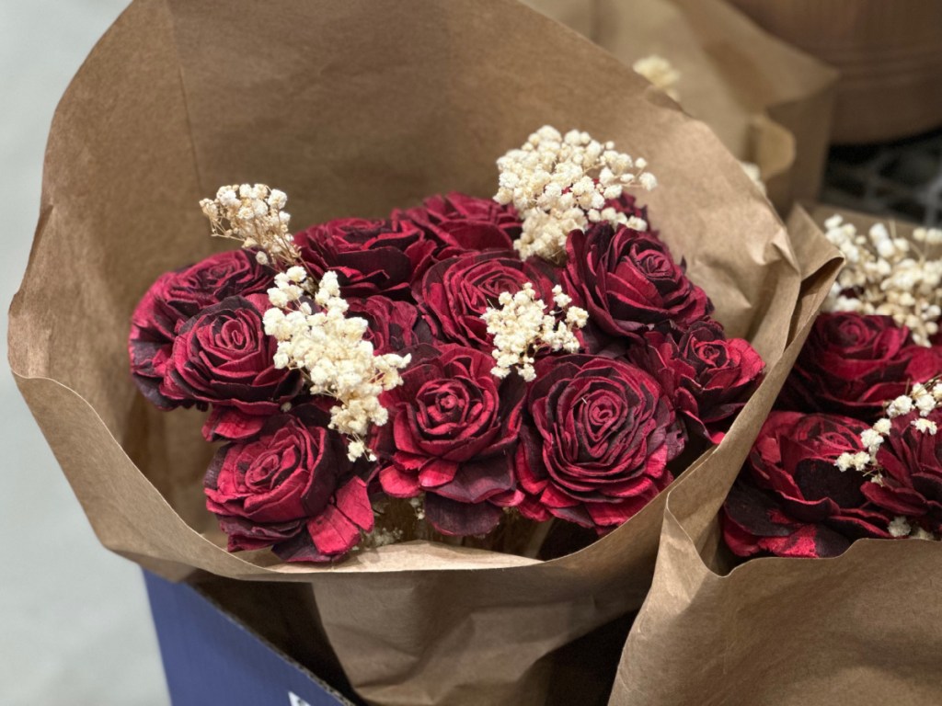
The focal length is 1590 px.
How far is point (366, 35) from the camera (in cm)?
79.1
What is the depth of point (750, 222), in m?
0.744
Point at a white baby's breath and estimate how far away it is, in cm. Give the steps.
Pixel: (565, 187)
Opposite edges: (496, 200), (646, 163)
Size in the image = √((646 - 496)² + (200 - 163)²) = 154 px
Real size ≈ 6.9 cm
Depth = focal length × real size / size in the image = 1590 × 6.9 / 154 = 71.2 cm
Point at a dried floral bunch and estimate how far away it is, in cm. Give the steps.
Pixel: (444, 362)
Opposite edges: (139, 386), (746, 344)
Size in the image = √((746 - 139)² + (386 - 344)²) = 608 px
Real size ≈ 25.3 cm
Depth = focal length × real size / size in the image = 1590 × 25.3 / 608 = 66.2 cm
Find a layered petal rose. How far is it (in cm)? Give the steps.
Pixel: (453, 438)
Opposite edges: (444, 345), (460, 535)
Size in the image = √((460 - 444)² + (535 - 345)²) = 191 px
Real size ≈ 7.6 cm
Depth = focal length × real size / size in the image = 1590 × 7.6 / 191 = 63.3 cm
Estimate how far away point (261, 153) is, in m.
0.820
